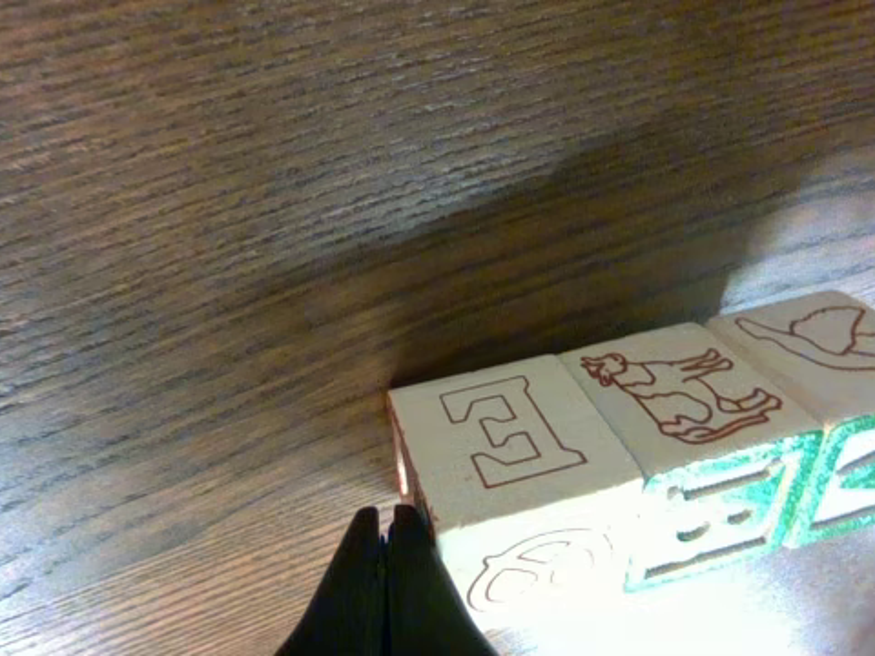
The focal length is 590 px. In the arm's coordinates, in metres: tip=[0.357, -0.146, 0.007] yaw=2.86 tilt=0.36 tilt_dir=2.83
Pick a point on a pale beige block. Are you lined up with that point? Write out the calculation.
Pale beige block: at (520, 472)
Where the gripper would land: (356, 469)
Gap right in the picture ≈ 0.017 m
Gap up in the picture ≈ 0.017 m
Picture right, in the arm's axes = (cos(yaw), sin(yaw)) = (cos(2.86), sin(2.86)) = (-0.961, 0.278)
Picture up, in the arm's axes = (-sin(yaw), cos(yaw)) = (-0.278, -0.961)
Move = gap right × picture right + gap up × picture up = 0.017 × (-0.961, 0.278) + 0.017 × (-0.278, -0.961) = (-0.021, -0.012) m
Target = tip + move = (0.357, -0.146) + (-0.021, -0.012) = (0.336, -0.158) m
Distance to move = √((-0.021)² + (-0.012)²) = 0.024 m
Lined up (within 0.02 m)? 0.024 ≥ 0.02, so no
